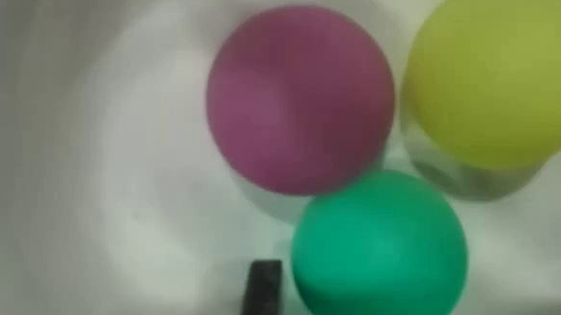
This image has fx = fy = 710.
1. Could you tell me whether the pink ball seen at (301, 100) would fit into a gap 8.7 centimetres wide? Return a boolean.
True
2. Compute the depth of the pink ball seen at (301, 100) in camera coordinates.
~13 centimetres
